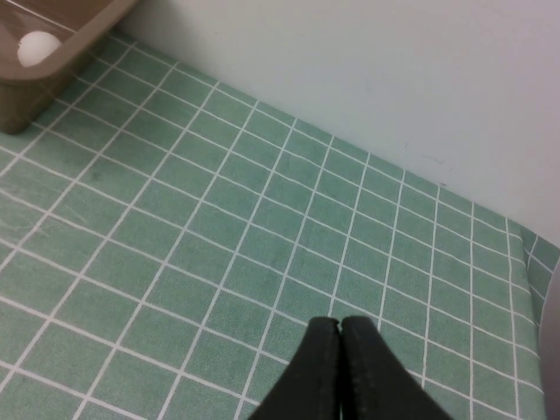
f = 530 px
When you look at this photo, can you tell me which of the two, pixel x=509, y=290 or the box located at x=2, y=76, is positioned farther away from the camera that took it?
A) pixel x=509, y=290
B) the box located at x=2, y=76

A

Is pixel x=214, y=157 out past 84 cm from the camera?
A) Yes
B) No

B

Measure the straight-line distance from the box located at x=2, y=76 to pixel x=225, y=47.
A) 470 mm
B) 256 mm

B

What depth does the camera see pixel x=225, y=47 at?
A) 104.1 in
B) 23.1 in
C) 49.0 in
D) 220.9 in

B

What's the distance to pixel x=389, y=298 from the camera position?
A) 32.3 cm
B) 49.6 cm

B

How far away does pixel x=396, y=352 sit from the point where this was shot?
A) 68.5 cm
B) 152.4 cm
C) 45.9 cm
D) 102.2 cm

C

